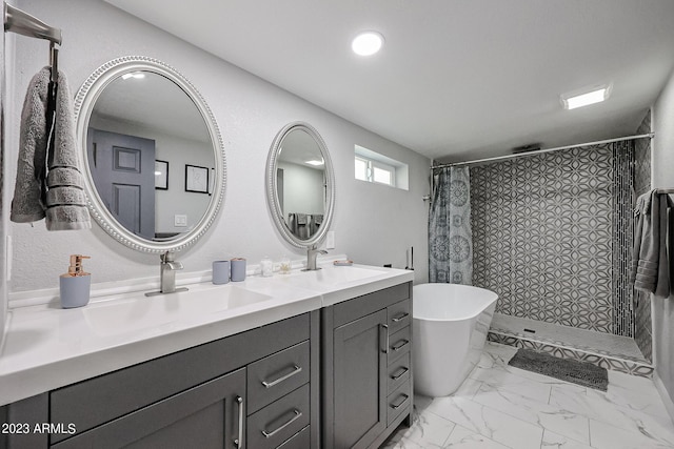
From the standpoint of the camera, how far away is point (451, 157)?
3709 mm

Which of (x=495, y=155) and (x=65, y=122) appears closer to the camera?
(x=65, y=122)

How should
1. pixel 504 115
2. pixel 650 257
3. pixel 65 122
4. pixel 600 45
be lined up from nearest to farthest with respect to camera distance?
1. pixel 65 122
2. pixel 600 45
3. pixel 650 257
4. pixel 504 115

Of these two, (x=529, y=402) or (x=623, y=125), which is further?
(x=623, y=125)

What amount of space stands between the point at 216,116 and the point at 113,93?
0.45m

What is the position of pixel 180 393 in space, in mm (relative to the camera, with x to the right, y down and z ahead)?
(-431, 467, 779)

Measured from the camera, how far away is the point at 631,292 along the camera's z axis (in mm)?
2807

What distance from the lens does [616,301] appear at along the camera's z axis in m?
3.08

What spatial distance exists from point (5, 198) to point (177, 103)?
2.62 ft

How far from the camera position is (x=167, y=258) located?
127cm

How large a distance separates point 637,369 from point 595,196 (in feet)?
6.02

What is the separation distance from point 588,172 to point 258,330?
4054 millimetres

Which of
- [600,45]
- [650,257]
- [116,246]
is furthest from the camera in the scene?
[650,257]

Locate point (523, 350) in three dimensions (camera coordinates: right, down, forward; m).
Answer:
(1.90, 1.28, 2.87)

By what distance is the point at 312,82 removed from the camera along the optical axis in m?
1.83

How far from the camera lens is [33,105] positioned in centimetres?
70

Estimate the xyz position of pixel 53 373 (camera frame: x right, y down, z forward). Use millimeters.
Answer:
(-592, 312, 590)

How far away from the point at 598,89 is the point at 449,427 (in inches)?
95.8

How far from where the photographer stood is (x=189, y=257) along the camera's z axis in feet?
4.65

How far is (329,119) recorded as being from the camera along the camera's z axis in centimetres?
227

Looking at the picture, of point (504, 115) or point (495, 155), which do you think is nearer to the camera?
point (504, 115)

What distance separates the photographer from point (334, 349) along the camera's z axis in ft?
4.16

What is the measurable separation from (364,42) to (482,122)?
158 centimetres
